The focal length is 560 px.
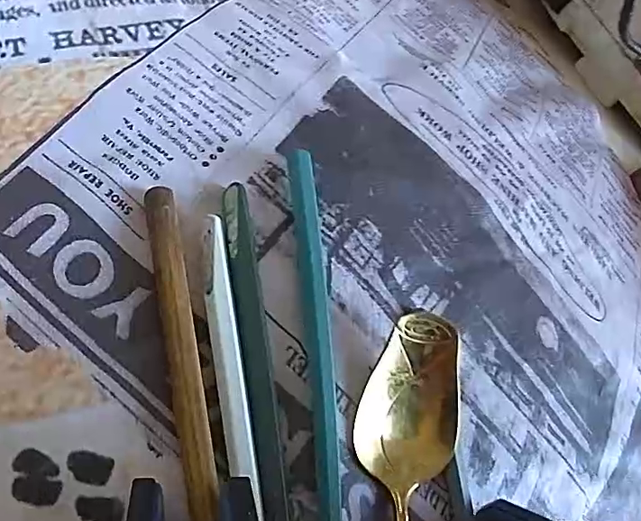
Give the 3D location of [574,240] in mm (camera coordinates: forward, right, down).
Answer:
(239, 118, -13)

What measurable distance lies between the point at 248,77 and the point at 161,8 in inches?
1.71

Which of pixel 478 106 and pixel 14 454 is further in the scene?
pixel 478 106

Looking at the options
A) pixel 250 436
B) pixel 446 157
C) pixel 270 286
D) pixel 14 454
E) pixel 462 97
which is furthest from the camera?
pixel 462 97

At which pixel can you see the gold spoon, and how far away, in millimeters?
(405, 390), 147 millimeters

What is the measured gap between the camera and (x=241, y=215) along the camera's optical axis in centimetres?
15.4

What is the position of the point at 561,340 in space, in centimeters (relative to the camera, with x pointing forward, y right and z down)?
(20.5, 9.7, 2.7)

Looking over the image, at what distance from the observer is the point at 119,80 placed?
16.2 centimetres

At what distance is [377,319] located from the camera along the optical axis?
0.16m

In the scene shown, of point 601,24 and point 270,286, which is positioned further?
point 601,24

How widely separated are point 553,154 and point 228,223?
0.18 meters

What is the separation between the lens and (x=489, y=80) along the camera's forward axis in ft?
0.86

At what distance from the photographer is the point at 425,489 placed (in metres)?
0.15

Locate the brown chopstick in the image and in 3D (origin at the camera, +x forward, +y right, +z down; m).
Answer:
(180, 336), at (0.131, -0.034, 0.018)

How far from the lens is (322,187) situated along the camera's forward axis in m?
0.17

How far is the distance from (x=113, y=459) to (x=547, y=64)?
321 millimetres

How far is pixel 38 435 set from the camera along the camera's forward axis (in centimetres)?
11.0

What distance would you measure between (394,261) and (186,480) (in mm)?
93

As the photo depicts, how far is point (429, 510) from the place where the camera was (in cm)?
14.8
